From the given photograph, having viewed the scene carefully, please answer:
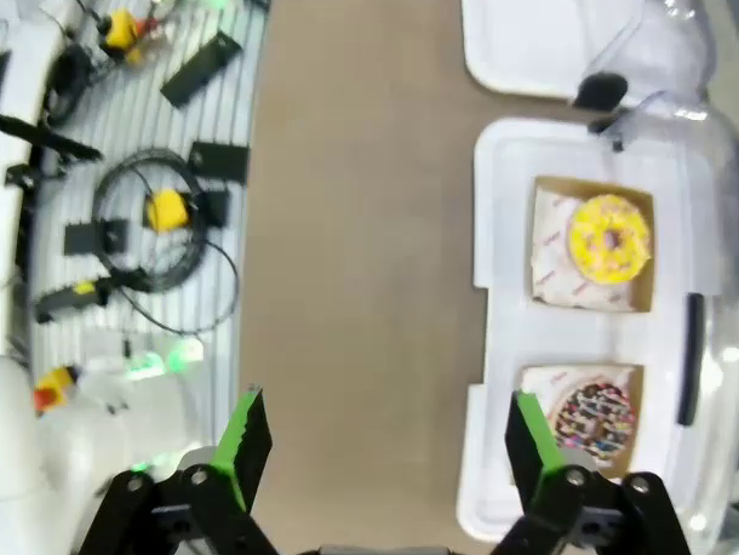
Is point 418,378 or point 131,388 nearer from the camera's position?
point 418,378

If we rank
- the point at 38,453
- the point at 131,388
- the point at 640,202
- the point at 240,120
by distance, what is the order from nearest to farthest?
the point at 38,453, the point at 640,202, the point at 131,388, the point at 240,120

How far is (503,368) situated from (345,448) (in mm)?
191

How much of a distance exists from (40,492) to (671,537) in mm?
465

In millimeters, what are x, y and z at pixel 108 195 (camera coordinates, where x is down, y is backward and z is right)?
(-140, -640, -439)

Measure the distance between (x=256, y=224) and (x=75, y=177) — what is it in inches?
18.49

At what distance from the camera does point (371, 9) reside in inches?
18.85

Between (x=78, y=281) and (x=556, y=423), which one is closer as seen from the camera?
(x=556, y=423)

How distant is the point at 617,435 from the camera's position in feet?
1.28

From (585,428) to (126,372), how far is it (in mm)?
612

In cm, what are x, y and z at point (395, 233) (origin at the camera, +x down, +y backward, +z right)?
(-4.7, -46.2, 2.8)

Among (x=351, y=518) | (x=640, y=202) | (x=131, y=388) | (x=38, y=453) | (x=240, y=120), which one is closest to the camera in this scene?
(x=38, y=453)

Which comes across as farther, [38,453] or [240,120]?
[240,120]

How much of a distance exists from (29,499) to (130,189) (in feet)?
1.71

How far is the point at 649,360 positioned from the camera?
42.0 cm

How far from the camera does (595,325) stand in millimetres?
428

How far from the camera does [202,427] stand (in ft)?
2.04

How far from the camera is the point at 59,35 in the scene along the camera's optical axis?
25.25 inches

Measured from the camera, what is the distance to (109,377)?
54.0 cm

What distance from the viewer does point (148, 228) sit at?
63.5 centimetres

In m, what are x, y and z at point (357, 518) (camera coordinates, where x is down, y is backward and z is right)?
(0.277, -0.454, -0.013)

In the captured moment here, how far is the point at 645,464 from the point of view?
1.362 feet

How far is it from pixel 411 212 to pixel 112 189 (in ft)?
1.69
